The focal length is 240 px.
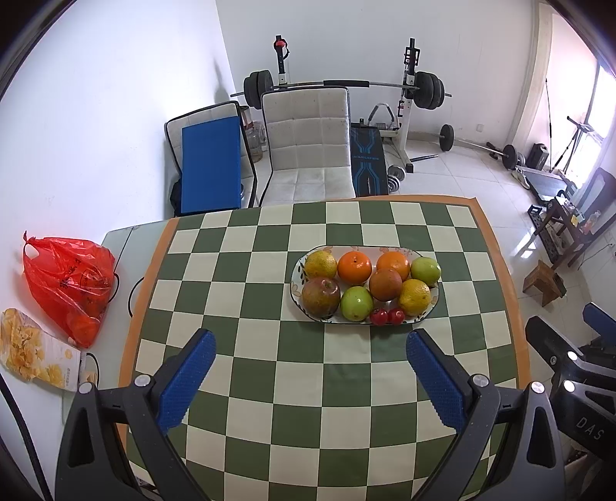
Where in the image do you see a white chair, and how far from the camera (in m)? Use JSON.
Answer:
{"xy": [308, 147], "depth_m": 1.046}

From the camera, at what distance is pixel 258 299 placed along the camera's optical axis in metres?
0.44

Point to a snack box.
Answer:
[37, 353]

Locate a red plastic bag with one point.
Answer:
(66, 285)

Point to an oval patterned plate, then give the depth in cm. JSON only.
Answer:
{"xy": [433, 303], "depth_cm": 37.6}

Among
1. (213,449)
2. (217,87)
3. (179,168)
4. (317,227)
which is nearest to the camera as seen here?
(213,449)

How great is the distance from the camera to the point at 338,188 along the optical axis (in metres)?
1.03

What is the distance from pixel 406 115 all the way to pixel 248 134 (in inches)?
53.26

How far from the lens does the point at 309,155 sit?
1.08 meters

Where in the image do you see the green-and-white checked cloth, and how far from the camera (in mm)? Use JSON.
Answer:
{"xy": [308, 370], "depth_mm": 361}

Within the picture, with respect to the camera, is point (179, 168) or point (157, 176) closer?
point (157, 176)

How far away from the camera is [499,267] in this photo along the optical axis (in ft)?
1.38

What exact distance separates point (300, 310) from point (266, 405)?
0.17 m

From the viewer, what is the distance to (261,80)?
50.32 inches

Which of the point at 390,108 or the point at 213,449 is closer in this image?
the point at 213,449

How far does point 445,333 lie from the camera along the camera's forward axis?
1.207ft

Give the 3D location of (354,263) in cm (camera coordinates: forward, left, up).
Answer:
(40.2, -7.7, -0.3)

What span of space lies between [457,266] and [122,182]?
1.13 metres

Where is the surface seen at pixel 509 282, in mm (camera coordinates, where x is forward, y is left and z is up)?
(397, -459, -49)

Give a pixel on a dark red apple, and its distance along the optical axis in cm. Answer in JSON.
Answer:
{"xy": [320, 296], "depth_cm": 36.1}

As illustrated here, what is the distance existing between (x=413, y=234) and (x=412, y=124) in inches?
82.24

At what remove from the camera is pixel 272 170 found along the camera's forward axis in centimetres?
114.4

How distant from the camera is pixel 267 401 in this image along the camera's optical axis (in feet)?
1.10
